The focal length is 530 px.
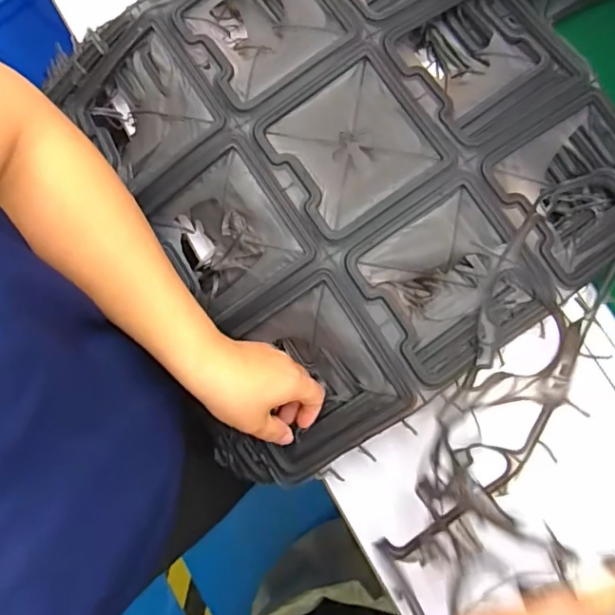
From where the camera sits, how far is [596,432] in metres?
0.54

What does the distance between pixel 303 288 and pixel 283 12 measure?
0.931ft

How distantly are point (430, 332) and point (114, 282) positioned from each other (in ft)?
0.93

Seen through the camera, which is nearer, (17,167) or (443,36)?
(17,167)

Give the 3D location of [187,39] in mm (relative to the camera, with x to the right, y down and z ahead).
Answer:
(-124, -282, 526)

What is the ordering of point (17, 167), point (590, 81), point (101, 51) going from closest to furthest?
1. point (17, 167)
2. point (590, 81)
3. point (101, 51)

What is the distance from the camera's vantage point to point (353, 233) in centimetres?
49.6

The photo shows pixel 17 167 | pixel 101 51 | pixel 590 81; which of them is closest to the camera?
pixel 17 167

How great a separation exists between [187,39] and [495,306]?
0.41 metres

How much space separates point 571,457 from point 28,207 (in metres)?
0.53

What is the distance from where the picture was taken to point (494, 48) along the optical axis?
49.9 centimetres

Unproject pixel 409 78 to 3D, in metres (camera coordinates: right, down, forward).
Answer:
(0.102, -0.231, 0.499)

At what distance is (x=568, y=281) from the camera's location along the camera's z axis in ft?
1.60

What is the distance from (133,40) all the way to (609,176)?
497mm

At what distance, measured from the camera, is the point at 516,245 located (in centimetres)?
47.4

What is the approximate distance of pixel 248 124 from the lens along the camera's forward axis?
0.51 meters

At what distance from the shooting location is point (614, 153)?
0.49 metres

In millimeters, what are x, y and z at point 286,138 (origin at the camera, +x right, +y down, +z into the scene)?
(-20, -172, 512)

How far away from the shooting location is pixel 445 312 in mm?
500

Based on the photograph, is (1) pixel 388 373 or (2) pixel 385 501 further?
(2) pixel 385 501

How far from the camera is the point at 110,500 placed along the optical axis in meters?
0.31

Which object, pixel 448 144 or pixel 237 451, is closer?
pixel 448 144

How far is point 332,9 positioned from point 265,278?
0.28 m
